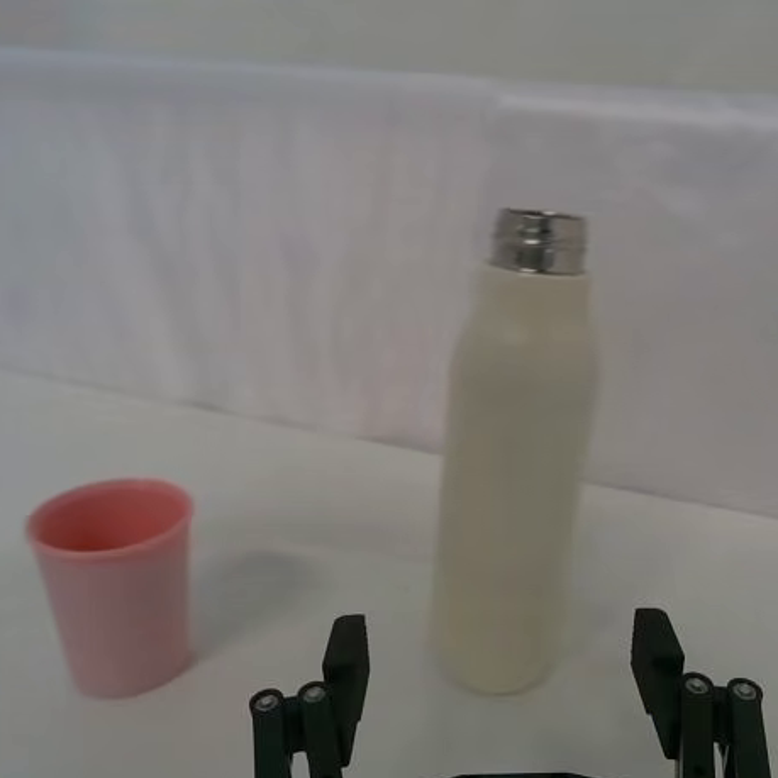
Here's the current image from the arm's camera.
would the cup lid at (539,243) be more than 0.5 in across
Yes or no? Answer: Yes
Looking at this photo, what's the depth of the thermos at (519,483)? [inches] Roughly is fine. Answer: 11 in
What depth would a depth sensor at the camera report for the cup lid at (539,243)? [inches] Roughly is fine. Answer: 10 in
